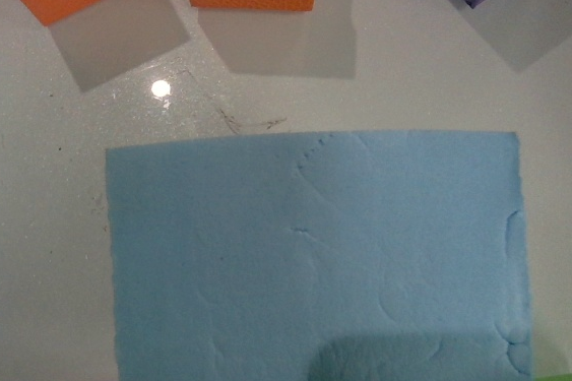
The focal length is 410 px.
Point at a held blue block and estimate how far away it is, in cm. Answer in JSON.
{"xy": [318, 292], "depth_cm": 5.7}
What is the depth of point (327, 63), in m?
0.199
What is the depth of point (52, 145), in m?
0.198
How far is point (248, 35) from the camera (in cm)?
20.2
